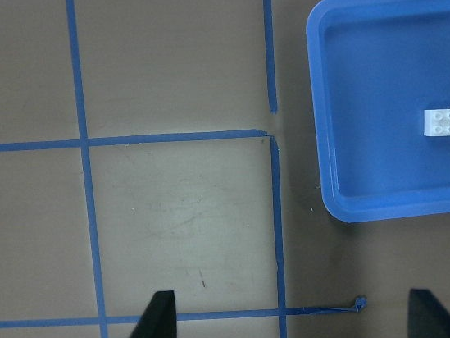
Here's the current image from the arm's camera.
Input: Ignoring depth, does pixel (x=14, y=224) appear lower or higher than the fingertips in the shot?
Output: higher
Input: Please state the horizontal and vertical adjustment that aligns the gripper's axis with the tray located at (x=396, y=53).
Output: right: 14.7 centimetres; up: 14.9 centimetres
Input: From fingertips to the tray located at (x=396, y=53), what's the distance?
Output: 39.0 centimetres
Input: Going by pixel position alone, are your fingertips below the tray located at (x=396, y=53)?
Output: yes
